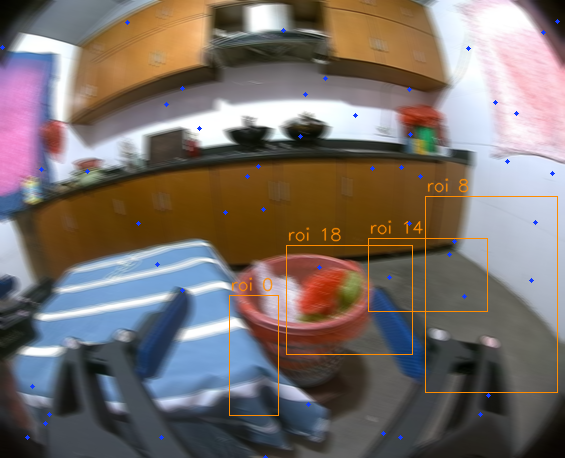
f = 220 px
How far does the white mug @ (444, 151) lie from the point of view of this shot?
Around 1.291 m.
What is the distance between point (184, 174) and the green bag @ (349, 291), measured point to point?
Around 1.190 m.
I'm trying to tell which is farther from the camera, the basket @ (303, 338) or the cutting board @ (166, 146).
The cutting board.
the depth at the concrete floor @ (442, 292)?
Around 1.002 m.
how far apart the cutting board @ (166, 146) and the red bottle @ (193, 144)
Around 0.280 m.
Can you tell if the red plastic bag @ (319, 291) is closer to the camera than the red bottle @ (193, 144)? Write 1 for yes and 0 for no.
1
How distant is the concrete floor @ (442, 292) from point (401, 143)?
Around 1.361 m.
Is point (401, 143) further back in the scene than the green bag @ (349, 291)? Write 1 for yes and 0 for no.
1
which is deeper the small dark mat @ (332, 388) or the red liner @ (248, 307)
The small dark mat.
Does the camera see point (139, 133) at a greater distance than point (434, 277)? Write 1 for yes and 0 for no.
1
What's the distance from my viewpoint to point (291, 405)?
Around 0.276 m.
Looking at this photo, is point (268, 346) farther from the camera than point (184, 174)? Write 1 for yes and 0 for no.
0
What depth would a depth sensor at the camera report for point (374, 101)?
Around 1.549 m.
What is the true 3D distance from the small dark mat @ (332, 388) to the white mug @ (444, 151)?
Around 1.786 m.
